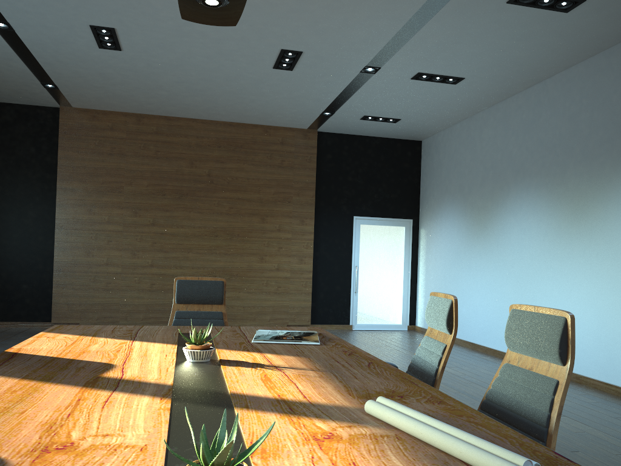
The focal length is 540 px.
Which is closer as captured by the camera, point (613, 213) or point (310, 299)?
point (613, 213)

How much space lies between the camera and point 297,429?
4.96 ft

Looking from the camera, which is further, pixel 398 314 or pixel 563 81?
pixel 398 314

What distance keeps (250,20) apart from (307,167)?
14.8ft

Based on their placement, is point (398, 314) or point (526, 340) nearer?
point (526, 340)

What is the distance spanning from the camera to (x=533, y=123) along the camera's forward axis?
23.3 feet

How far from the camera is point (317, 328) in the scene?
12.6ft

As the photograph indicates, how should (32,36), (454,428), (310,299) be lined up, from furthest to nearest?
1. (310,299)
2. (32,36)
3. (454,428)

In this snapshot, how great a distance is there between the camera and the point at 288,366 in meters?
2.42

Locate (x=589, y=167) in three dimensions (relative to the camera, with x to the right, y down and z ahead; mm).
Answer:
(3161, -1026, 6081)

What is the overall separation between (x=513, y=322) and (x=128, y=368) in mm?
1644

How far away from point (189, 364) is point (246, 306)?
23.9 feet

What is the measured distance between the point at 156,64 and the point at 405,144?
5253 mm

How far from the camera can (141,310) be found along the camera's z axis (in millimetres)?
9253

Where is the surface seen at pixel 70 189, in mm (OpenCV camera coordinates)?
(-4018, -1142, 9000)

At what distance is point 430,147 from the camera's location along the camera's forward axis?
10152 mm

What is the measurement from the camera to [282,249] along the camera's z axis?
9.81 metres

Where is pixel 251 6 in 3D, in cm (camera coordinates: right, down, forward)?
(-56, -243, 519)

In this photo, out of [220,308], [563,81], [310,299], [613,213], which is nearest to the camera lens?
[220,308]

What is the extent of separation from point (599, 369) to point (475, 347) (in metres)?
2.51

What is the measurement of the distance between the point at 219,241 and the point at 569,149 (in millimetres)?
5743

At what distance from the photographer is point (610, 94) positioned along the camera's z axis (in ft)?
19.1

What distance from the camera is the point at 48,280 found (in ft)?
29.6
